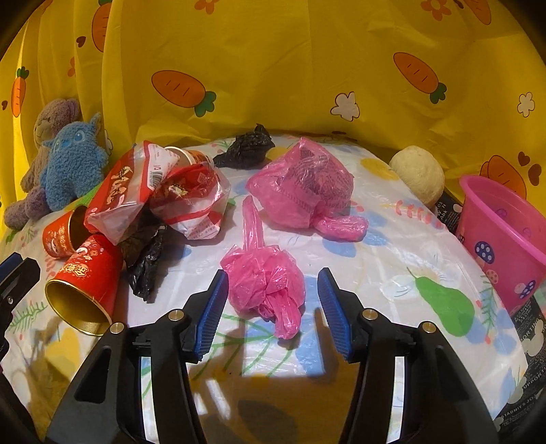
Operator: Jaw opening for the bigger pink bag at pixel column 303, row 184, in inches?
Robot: About 3.6 in across.
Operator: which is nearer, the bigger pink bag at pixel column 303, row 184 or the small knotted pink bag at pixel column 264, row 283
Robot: The small knotted pink bag is in front.
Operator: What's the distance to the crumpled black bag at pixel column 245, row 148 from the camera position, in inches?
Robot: Roughly 13.3 in from the viewpoint.
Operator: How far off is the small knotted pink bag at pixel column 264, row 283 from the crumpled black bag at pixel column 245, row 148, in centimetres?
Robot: About 26.4 cm, straight-line.
